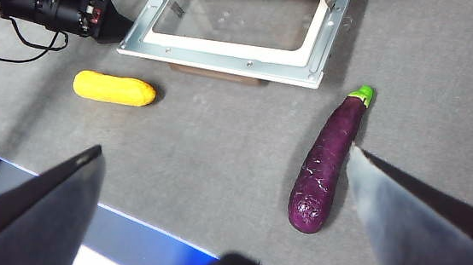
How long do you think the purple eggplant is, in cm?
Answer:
~15 cm.
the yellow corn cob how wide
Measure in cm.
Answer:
~4 cm.
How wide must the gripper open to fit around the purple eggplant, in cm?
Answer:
~3 cm.
